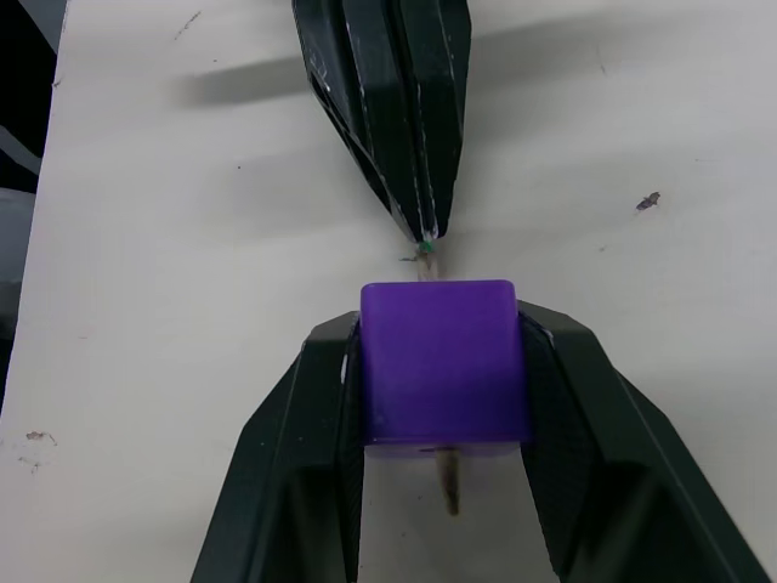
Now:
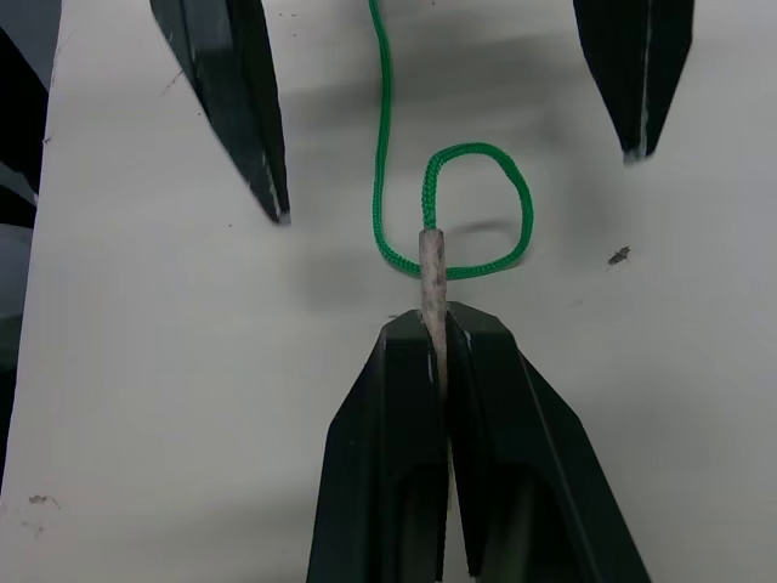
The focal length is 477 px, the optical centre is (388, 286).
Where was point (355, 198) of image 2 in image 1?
hidden
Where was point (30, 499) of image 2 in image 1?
[28, 435]
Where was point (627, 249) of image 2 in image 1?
[657, 194]
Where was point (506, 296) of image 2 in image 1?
[527, 242]
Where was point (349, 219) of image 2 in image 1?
hidden
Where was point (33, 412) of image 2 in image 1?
[33, 349]
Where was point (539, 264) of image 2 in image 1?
[563, 210]
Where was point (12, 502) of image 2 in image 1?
[10, 436]
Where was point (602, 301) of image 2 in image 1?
[630, 249]
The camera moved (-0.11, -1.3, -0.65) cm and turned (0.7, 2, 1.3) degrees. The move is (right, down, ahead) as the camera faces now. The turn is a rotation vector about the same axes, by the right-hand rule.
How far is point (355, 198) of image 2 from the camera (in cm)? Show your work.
In image 1: hidden, so can't triangulate
Estimated depth: about 14.1 cm
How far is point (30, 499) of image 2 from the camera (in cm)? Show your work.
In image 1: (28, 435)
Lens distortion: small
Corrected for the turn = (28, 435) rotated by (-0.7, -2, -1.3) degrees = (3, 454)
Parallax in y = 454 - 499 = -45 px
Pixels from centre = 454 - 286 = 168 px
Depth = (focal length * move down - pixels from centre * move ahead) / parallax = (477 * (-1.3) - 168 * (-0.65)) / (-45) = (-620.1 - (-109.2)) / (-45) = -510.9 / (-45) = 11.4 cm
